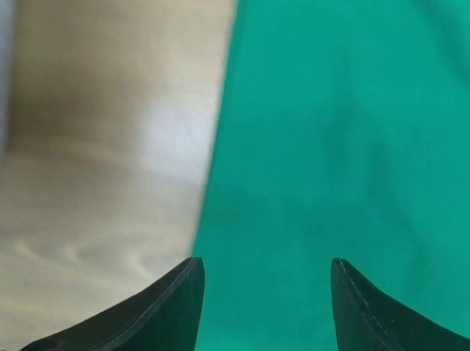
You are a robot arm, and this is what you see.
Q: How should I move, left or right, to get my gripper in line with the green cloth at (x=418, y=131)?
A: Right, that's it.
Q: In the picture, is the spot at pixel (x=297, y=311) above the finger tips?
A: No.
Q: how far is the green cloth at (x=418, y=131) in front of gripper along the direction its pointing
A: Looks like 9.6 cm.
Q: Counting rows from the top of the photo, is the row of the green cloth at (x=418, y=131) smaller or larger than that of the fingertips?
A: The row number is smaller for the green cloth at (x=418, y=131).
